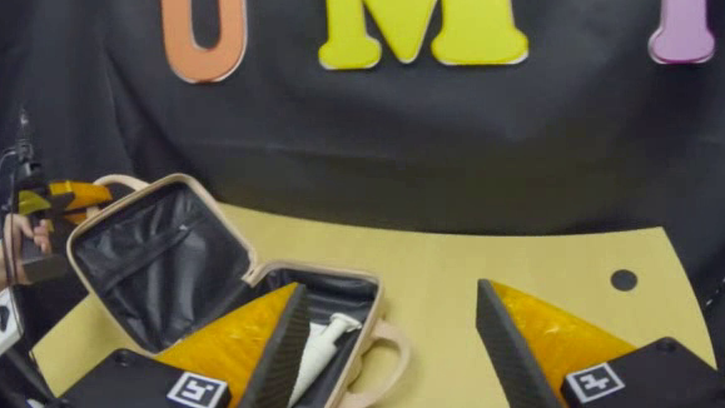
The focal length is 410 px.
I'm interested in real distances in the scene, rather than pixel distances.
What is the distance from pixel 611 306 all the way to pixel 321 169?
25.26 inches

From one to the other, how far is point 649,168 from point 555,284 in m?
0.296

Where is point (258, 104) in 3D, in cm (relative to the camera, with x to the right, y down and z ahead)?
(-22.1, -23.4, 82.6)

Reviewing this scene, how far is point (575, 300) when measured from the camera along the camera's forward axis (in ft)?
1.997

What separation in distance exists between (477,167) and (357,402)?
0.502m

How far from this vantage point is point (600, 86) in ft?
1.840

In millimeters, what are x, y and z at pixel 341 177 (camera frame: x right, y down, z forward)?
(-44, -64, 859)

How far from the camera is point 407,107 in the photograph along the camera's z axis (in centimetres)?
70.9

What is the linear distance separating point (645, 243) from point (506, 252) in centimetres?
29.1

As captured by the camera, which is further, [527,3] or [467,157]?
[467,157]

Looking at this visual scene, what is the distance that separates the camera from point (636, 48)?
0.500m

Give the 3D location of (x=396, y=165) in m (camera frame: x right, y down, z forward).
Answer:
(0.067, -0.085, 0.796)

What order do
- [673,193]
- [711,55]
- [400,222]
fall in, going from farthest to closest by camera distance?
[400,222], [673,193], [711,55]

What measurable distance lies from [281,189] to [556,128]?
2.000 ft

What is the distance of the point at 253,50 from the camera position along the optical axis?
2.507 feet

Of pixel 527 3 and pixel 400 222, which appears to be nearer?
pixel 527 3

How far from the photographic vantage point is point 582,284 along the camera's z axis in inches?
24.96

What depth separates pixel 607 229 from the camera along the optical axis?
0.722m

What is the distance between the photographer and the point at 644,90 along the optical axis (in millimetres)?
538

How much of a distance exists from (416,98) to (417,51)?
9.4 cm

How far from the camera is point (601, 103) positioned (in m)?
0.578

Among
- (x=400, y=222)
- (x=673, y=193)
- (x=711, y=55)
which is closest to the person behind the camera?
(x=711, y=55)

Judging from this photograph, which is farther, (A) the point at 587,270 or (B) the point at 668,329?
(A) the point at 587,270
